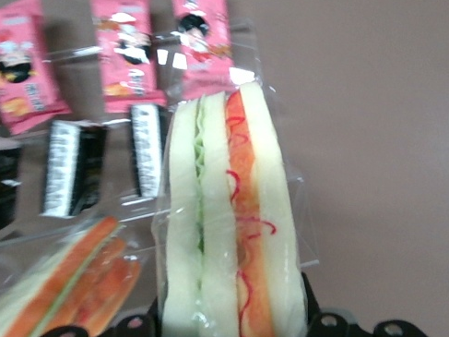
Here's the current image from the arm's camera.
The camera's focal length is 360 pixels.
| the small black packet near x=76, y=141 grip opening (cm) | 4.5 |
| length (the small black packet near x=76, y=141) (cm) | 7.3 |
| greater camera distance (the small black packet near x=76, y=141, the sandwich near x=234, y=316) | small black packet |
